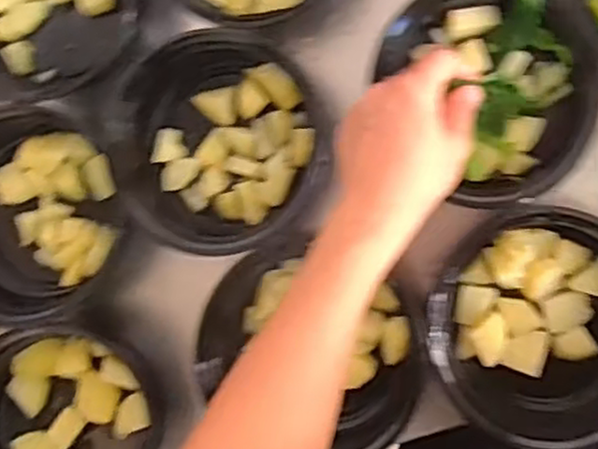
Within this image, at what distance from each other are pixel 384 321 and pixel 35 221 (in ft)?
0.97

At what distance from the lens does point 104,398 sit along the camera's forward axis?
25.10 inches

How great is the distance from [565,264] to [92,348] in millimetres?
375

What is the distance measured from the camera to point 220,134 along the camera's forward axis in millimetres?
585

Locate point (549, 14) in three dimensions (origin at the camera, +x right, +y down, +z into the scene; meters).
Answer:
(0.181, -0.151, 0.485)

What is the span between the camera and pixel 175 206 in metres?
0.60

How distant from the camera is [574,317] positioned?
0.53 metres

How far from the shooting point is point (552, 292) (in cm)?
52.5

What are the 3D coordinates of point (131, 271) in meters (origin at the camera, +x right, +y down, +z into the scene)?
(-0.135, 0.036, 0.632)

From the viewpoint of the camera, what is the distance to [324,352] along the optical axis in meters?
0.40

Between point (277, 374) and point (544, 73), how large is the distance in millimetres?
302

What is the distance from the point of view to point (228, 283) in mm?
557

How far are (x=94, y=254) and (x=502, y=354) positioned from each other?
1.063ft

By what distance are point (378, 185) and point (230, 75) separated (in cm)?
23.5

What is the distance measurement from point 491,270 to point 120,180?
0.967 ft

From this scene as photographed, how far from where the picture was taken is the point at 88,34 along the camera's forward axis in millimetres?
619

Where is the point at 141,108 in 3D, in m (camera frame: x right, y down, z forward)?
(-0.123, -0.094, 0.585)

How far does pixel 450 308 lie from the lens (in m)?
0.55
